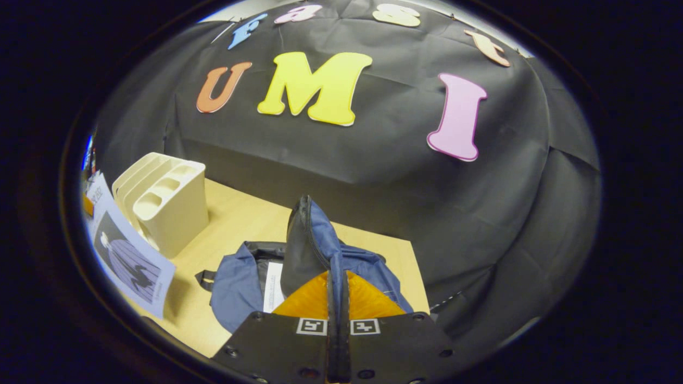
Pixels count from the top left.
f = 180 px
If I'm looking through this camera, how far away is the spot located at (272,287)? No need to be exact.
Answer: About 11 inches from the camera.
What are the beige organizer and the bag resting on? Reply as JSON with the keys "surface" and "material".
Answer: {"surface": "table", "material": "light wood"}
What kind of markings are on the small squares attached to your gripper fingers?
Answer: Black-and-white square marker patterns
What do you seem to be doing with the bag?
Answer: Gripping and handling part of it
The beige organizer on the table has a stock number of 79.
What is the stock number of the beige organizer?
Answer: 79
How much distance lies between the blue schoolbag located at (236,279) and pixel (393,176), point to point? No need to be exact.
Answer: About 19 inches.
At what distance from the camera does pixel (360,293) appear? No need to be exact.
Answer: Around 4 inches.
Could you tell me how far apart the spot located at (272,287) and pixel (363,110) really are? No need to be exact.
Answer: Roughly 21 inches in a straight line.
